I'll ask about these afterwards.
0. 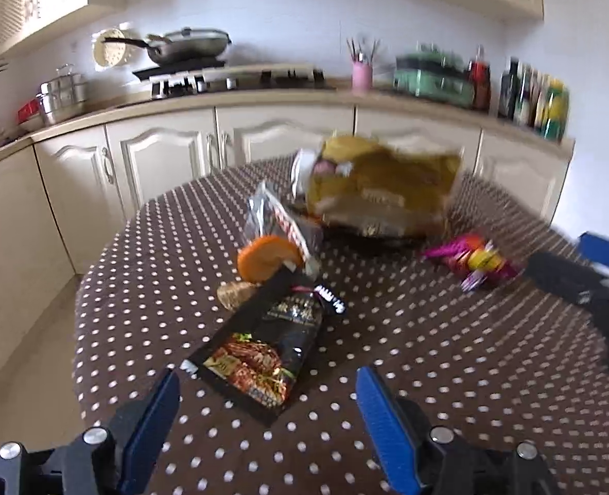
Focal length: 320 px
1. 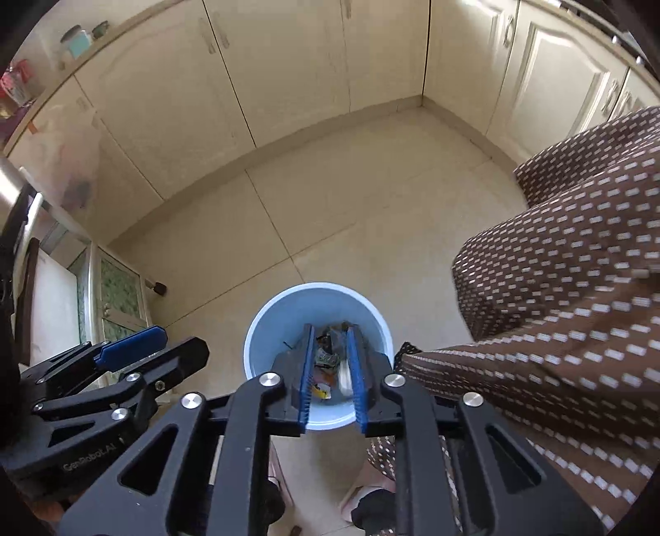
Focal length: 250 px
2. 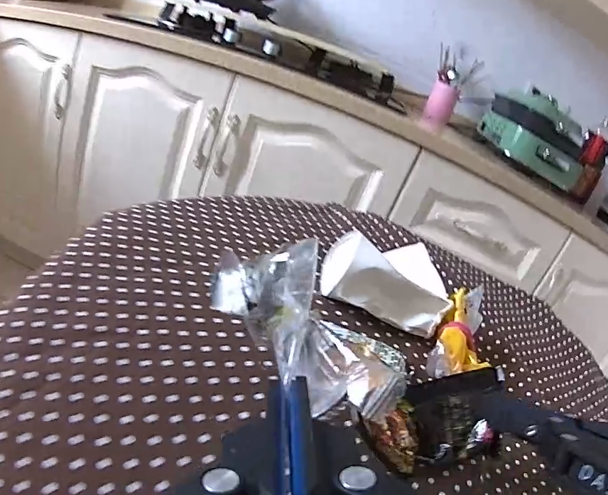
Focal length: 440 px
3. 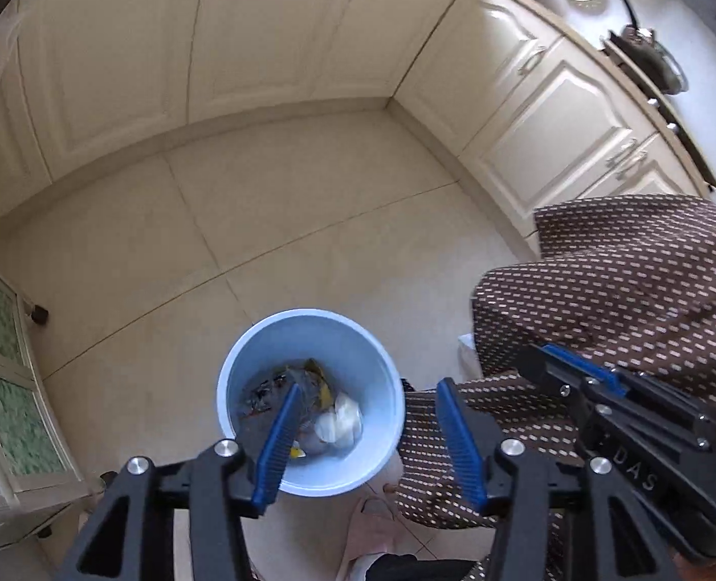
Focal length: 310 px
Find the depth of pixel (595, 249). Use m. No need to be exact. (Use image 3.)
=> 0.27 m
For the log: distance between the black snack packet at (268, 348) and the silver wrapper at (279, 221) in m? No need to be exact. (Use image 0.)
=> 0.09 m
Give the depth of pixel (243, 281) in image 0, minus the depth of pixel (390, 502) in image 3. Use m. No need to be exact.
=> -0.34 m
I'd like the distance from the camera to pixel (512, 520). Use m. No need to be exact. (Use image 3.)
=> 0.05 m
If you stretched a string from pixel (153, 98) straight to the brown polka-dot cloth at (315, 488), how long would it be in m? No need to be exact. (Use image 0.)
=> 1.34 m
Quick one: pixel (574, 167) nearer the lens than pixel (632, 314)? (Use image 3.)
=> no
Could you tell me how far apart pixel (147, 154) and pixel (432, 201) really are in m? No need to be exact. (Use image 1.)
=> 1.02 m
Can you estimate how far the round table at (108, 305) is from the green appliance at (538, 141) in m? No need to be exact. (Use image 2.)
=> 1.00 m
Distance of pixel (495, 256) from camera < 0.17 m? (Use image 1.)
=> no
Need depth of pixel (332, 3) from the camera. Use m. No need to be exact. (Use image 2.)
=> 1.24 m
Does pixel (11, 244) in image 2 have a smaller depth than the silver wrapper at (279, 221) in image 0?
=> no
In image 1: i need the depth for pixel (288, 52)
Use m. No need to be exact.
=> 0.61 m
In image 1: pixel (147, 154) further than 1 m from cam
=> no
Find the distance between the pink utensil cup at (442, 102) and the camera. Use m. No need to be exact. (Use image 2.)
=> 1.18 m
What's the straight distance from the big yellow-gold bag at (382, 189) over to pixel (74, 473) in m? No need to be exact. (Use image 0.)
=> 0.24 m
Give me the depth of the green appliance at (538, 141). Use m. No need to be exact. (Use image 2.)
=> 0.92 m
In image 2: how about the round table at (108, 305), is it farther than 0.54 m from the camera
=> no
